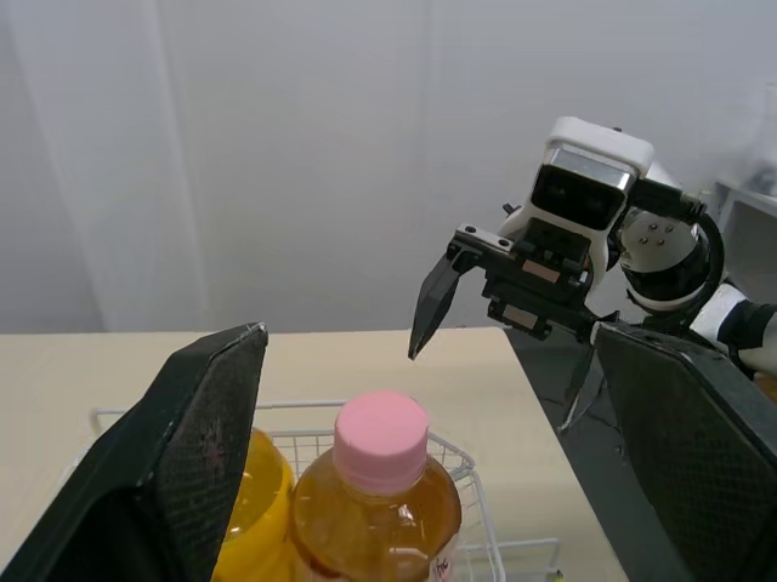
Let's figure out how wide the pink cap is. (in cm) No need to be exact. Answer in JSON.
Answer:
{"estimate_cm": 3}
